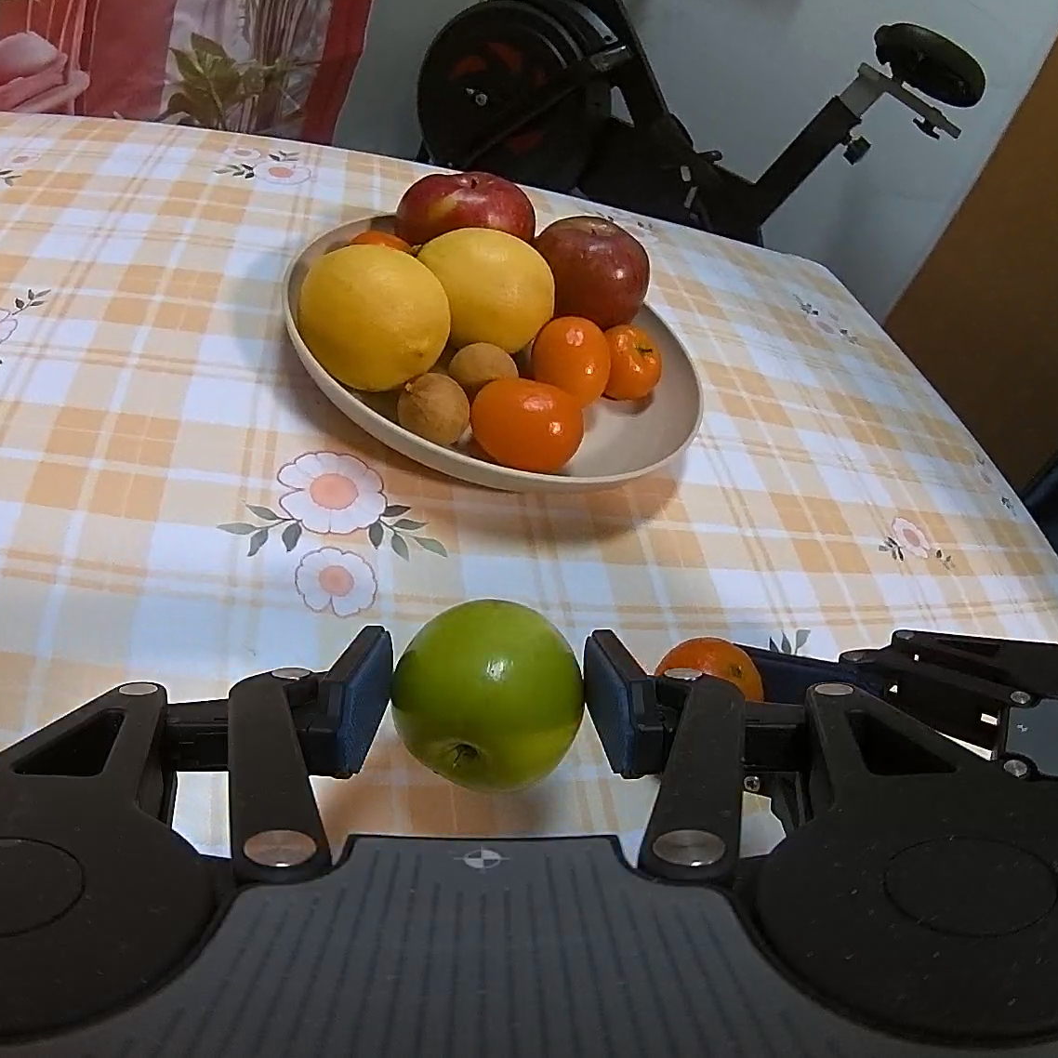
Query: If the orange at column 526, row 426 were perfectly sharp in this shot, would any blur on the green apple come from it being in front of the focus or behind the focus?
Result: in front of the focus
Query: If the rule is 'grab the orange at column 526, row 426 unless it is closer to the camera than the green apple', should the orange at column 526, row 426 be grabbed?
Result: yes
Query: Would the yellow checked cloth at column 51, row 464 mostly fit inside a crop of the image's right half?
Result: no
